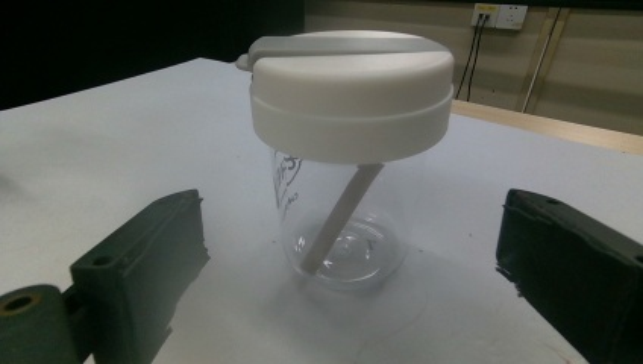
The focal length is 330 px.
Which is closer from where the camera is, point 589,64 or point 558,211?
point 558,211

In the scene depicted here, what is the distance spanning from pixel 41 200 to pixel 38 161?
0.071m

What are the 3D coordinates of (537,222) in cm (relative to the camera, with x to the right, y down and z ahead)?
(5.0, 0.9, 7.6)

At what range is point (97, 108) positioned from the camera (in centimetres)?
39.0

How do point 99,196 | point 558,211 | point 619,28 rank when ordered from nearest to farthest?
point 558,211
point 99,196
point 619,28

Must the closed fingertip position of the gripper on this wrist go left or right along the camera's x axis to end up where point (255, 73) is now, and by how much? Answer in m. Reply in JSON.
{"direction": "left", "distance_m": 0.032}

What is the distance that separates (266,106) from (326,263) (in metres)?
0.084

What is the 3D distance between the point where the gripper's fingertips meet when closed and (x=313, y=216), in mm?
33

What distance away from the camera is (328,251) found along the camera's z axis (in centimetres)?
15.5

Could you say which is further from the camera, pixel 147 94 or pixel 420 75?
pixel 147 94

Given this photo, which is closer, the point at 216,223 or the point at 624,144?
the point at 216,223

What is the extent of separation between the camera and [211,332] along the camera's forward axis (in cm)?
15.5

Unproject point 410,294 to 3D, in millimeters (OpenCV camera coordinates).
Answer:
(46, 59, 170)

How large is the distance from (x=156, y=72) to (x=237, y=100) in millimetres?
206

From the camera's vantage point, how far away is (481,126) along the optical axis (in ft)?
1.091

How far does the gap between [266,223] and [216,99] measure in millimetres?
253

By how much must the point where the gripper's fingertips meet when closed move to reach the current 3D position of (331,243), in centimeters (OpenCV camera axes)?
(-0.4, 2.2, 3.8)

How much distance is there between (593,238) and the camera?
65 mm

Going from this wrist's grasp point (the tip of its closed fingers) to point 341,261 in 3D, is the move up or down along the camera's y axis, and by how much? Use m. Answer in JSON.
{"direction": "down", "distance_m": 0.033}

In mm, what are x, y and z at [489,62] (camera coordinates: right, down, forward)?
(652, -460, 1271)

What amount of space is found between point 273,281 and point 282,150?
3.54 inches

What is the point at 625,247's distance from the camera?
6.2cm

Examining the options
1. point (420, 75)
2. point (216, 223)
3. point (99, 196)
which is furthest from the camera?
point (99, 196)

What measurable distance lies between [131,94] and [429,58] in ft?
1.428

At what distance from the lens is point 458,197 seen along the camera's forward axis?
0.778 feet

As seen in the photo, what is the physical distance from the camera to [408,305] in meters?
0.165

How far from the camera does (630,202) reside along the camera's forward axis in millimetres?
230
